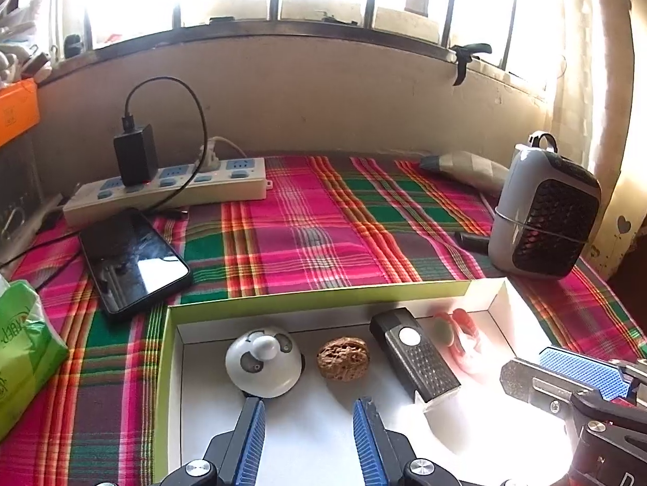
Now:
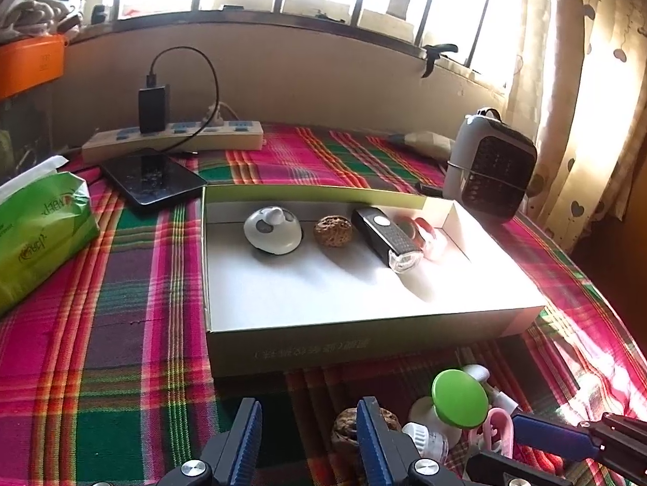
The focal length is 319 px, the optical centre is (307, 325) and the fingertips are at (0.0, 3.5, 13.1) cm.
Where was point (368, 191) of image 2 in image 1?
[394, 282]
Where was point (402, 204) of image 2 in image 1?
[438, 294]
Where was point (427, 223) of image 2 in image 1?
[468, 316]
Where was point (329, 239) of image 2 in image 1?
[336, 377]
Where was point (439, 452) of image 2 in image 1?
out of view
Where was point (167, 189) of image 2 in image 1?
[141, 286]
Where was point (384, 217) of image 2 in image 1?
[413, 328]
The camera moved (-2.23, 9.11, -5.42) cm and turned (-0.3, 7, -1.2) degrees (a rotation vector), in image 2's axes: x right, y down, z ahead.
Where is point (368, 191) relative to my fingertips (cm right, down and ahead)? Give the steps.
In image 1: (394, 282)
Lens distortion: too large to triangulate
Depth ≈ 25.4 cm
Right of the camera ≈ 5.2 cm
Down from the camera ≈ -11.5 cm
From the fingertips = (right, down, depth) - fingertips = (5.2, -11.5, 25.4) - (0.0, 3.5, 13.1) = (5.2, -15.0, 12.3) cm
Would the fingertips close on that exact spot? no
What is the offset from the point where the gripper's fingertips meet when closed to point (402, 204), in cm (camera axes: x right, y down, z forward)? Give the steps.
In image 1: (438, 294)
Lens distortion: too large to triangulate
Depth ≈ 27.1 cm
Right of the camera ≈ 8.8 cm
Down from the camera ≈ -11.2 cm
From the fingertips = (right, down, depth) - fingertips = (8.8, -11.2, 27.1) - (0.0, 3.5, 13.1) = (8.8, -14.7, 14.0) cm
Would the fingertips close on that exact spot? no
